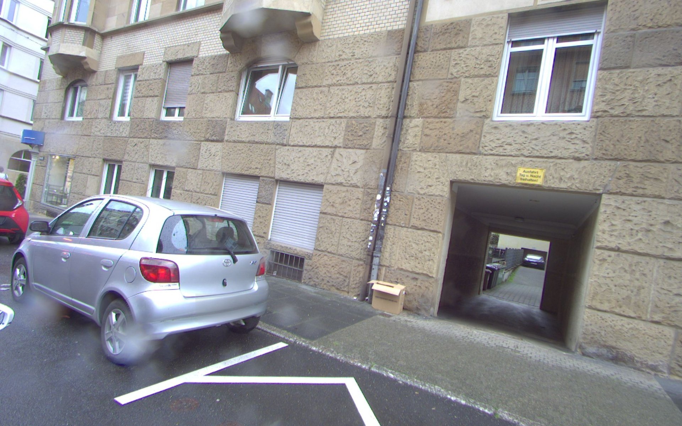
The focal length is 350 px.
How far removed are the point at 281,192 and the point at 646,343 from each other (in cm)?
694

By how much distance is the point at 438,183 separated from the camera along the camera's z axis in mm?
6283

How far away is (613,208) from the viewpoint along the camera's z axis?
5008 mm

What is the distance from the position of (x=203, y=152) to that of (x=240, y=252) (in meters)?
6.73

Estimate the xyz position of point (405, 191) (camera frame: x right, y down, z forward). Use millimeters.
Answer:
(1179, -561, 6602)

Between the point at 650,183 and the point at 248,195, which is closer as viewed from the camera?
the point at 650,183

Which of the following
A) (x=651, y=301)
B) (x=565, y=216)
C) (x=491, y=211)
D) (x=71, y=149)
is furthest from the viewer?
(x=71, y=149)

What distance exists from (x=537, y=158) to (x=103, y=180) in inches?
538

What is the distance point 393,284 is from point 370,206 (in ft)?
5.02

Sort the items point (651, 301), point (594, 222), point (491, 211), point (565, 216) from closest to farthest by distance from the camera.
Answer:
point (651, 301)
point (594, 222)
point (565, 216)
point (491, 211)

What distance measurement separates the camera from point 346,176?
726 centimetres

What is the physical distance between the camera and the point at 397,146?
6.62 meters

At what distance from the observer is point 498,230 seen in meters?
14.3

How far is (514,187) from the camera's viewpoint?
229 inches

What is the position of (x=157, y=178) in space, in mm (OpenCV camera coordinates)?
(-5973, -1391, 11333)

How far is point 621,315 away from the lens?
486 cm

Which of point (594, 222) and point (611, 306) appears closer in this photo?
point (611, 306)

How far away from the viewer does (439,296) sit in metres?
6.58

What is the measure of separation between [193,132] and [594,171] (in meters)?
9.46

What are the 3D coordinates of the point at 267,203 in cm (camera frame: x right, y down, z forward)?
(-179, -44, 835)

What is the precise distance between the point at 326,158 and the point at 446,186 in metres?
2.67

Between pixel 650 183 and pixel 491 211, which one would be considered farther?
pixel 491 211

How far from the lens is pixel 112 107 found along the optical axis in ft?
41.1
